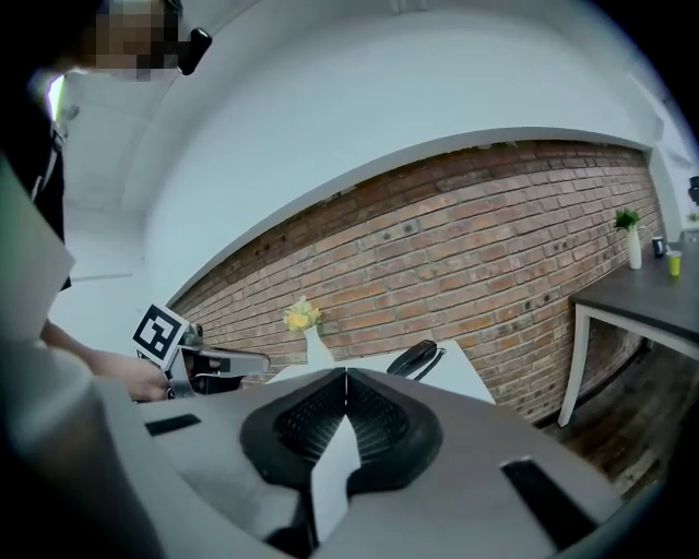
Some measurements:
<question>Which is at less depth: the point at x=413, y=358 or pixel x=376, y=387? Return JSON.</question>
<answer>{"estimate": "pixel x=376, y=387"}</answer>
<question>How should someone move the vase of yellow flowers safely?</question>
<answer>Hold it firmly by its body and keep it upright so it doesn't tip.</answer>
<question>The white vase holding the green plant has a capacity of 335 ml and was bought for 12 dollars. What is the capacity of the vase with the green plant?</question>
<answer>335 ml</answer>
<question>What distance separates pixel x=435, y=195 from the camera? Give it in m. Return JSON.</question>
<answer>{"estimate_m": 0.518}</answer>
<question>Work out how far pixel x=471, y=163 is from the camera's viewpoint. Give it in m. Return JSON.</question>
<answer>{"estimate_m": 0.458}</answer>
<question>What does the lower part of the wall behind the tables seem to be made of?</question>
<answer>Brick</answer>
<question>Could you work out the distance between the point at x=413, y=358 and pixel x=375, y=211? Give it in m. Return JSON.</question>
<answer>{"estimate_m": 0.521}</answer>
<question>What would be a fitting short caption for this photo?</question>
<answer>Gripper's view of a brick-walled room</answer>
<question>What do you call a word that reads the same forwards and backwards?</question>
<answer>A palindrome</answer>
